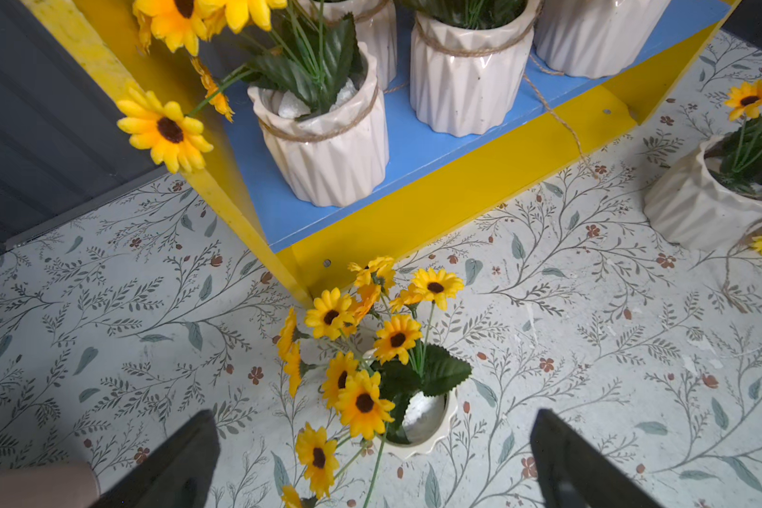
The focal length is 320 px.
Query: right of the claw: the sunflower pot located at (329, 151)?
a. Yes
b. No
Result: b
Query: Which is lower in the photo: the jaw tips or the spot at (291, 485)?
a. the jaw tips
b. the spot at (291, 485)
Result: b
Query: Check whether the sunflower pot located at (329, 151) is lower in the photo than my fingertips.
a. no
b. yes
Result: a
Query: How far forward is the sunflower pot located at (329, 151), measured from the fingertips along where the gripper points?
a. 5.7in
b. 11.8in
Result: a
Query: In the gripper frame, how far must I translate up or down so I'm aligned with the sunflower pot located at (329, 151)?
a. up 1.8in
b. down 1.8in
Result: a
